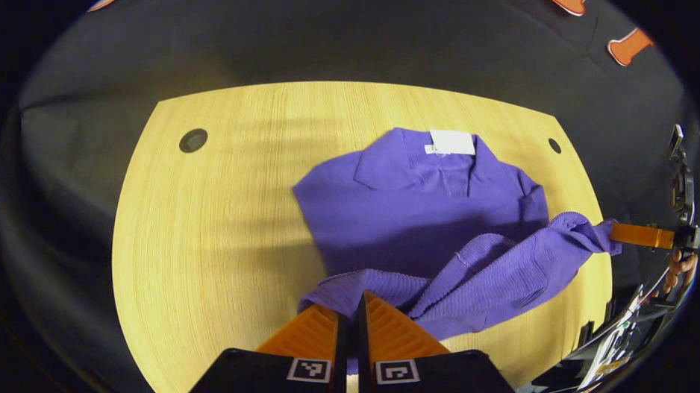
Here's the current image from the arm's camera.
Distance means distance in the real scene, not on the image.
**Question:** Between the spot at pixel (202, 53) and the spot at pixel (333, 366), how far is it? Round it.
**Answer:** about 48 centimetres

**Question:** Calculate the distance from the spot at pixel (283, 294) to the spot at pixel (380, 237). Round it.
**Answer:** about 16 centimetres

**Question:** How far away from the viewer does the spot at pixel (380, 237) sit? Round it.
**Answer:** about 32 centimetres

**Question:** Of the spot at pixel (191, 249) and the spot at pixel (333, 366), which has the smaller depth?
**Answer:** the spot at pixel (333, 366)

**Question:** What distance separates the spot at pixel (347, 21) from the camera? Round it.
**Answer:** about 26 centimetres

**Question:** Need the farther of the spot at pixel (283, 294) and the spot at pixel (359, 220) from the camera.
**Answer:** the spot at pixel (359, 220)

